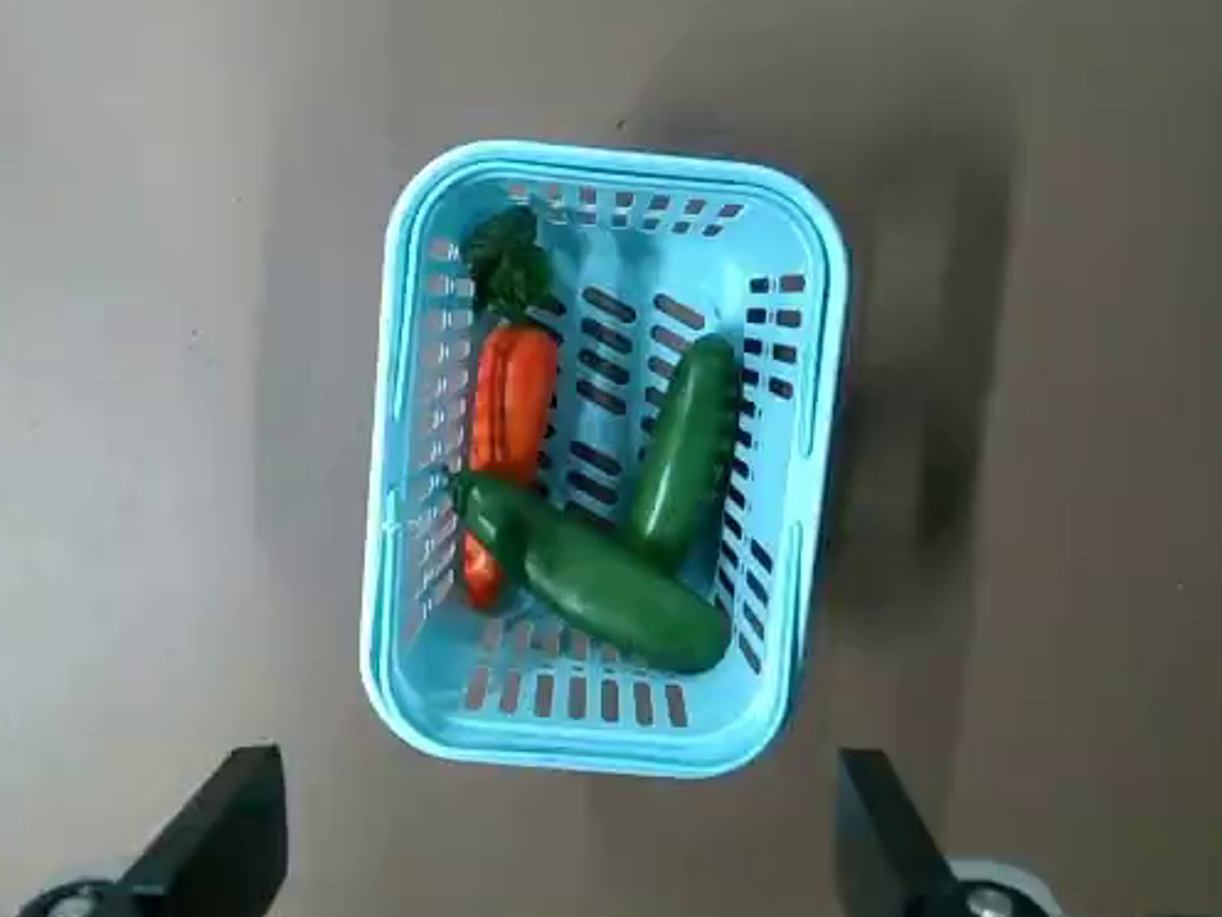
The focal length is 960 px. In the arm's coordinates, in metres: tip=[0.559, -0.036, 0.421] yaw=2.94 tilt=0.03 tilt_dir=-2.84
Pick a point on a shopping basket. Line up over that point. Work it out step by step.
Shopping basket: pixel (590, 449)
Spot straight below the gripper: (591, 445)
Error right in the image ≈ -0.001 m
Error up in the image ≈ -0.002 m
Image right, in the arm's axes = (cos(yaw), sin(yaw)) = (cos(2.94), sin(2.94)) = (-0.980, 0.200)
Image up, in the arm's axes = (-sin(yaw), cos(yaw)) = (-0.200, -0.980)
Move = error right × image right + error up × image up = -0.001 × (-0.980, 0.200) + (-0.002) × (-0.200, -0.980) = (0.001, 0.002) m
Goal = tip + move = (0.559, -0.036) + (0.001, 0.002) = (0.560, -0.034) m
Distance to move = √(0.001² + 0.002²) = 0.002 m
Lined up already (within 0.02 m)? 0.002 < 0.02, so yes
